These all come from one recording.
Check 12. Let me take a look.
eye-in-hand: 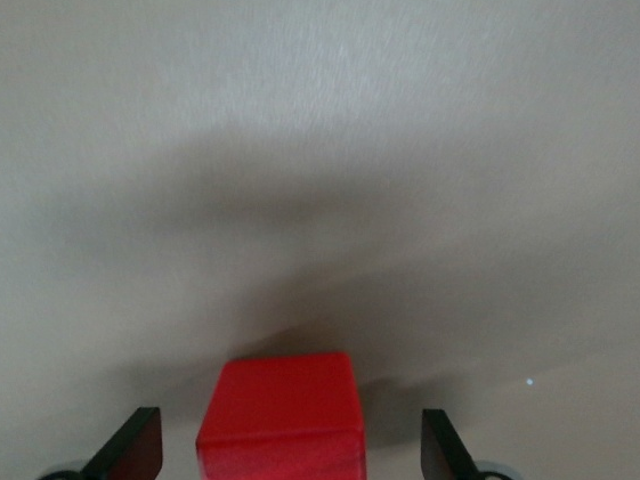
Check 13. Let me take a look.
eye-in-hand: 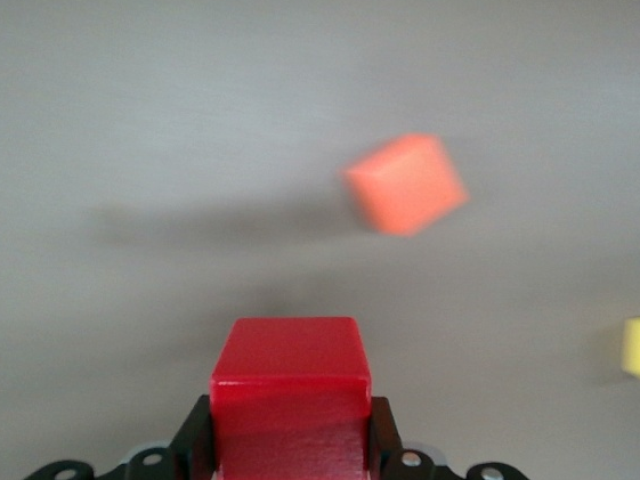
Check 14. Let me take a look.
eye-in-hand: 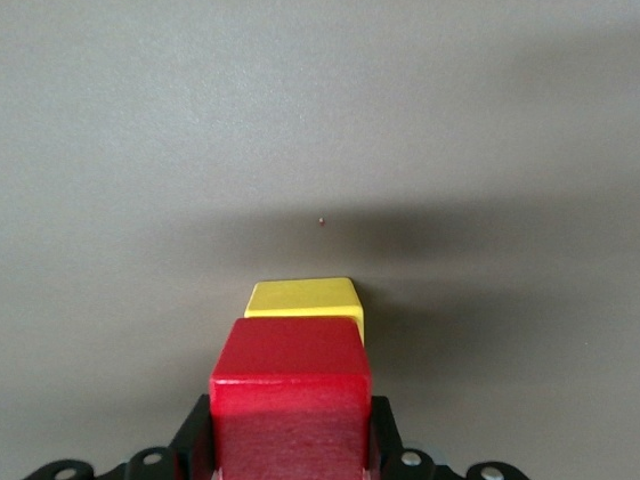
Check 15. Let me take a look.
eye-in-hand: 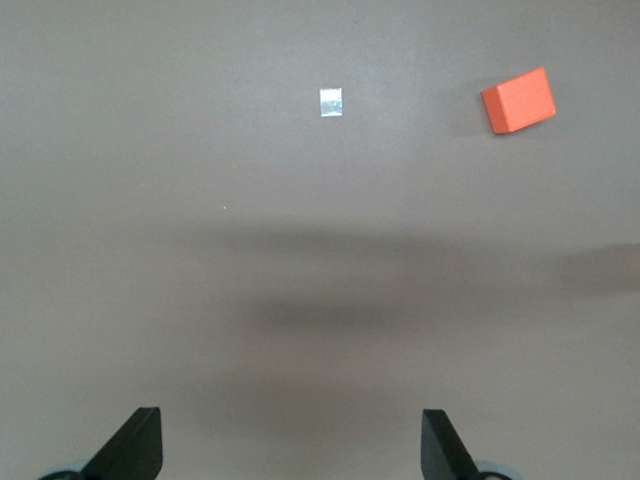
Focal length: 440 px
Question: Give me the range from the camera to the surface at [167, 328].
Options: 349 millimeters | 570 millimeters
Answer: 570 millimeters

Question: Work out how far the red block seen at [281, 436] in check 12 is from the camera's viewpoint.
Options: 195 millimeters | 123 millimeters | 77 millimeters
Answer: 123 millimeters

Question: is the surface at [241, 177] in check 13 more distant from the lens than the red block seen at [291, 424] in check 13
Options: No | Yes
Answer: Yes

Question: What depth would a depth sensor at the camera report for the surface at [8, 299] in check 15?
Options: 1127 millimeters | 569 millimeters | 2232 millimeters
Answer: 569 millimeters

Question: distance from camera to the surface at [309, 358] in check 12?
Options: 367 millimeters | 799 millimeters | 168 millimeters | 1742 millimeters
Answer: 168 millimeters

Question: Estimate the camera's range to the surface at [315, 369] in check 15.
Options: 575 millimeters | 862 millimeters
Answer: 575 millimeters

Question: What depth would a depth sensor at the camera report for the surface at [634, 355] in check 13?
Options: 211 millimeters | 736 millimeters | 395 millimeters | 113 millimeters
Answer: 395 millimeters

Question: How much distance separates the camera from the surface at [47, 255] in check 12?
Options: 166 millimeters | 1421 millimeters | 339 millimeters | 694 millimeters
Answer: 166 millimeters

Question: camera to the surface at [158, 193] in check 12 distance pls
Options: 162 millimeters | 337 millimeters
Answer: 162 millimeters

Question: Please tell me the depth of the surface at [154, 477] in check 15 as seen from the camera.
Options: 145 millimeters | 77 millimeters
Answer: 145 millimeters

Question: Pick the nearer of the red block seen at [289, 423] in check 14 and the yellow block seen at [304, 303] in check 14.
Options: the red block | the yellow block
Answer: the red block

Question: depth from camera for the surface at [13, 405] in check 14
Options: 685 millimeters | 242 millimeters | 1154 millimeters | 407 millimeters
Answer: 242 millimeters

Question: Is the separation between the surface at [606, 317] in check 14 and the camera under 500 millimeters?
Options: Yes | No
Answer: Yes

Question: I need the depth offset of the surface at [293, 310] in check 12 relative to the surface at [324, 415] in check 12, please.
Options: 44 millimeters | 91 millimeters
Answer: 44 millimeters

